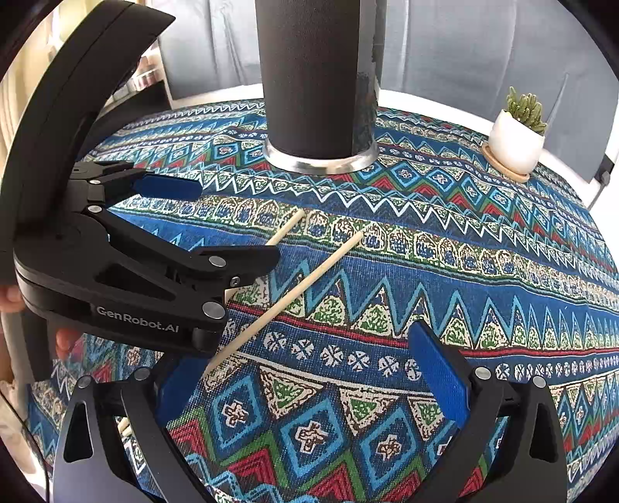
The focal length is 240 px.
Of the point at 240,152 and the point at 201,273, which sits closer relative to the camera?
the point at 201,273

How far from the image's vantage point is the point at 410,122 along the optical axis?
27.3 cm

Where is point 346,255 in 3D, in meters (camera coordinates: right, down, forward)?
(0.023, -0.001, 0.143)

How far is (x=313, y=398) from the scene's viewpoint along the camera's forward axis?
0.317ft

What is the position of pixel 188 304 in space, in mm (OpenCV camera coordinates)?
(-36, 14, 64)

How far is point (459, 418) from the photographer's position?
0.06 m

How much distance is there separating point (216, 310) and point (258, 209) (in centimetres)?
11.4

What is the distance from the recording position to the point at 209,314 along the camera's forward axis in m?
0.07

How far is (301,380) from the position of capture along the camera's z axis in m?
0.10

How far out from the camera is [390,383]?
0.10 meters

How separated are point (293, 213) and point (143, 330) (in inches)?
4.99

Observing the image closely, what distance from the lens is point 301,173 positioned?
195 millimetres

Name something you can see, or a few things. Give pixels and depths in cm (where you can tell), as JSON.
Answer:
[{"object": "white pot", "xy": [517, 142]}, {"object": "tall black tumbler", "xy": [317, 77], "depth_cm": 13.3}, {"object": "longer-showing chopstick", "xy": [286, 298], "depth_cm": 12.6}]

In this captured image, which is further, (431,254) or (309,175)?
(309,175)

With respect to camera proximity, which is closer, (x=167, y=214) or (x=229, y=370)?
(x=229, y=370)

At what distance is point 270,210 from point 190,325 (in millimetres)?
118

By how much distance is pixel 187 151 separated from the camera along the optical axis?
0.24 metres

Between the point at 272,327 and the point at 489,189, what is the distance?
24.6 centimetres
